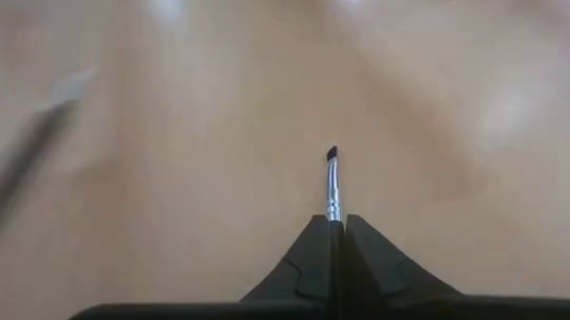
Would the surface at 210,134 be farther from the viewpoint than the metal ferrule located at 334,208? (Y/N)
Y
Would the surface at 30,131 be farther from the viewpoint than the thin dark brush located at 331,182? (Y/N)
Y
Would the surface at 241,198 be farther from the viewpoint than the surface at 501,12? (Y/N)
N
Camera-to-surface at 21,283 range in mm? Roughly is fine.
106 mm
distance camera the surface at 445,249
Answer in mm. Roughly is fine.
107 mm
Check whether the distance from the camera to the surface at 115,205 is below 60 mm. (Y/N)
N
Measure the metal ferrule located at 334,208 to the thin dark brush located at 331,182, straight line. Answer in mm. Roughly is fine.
12 mm
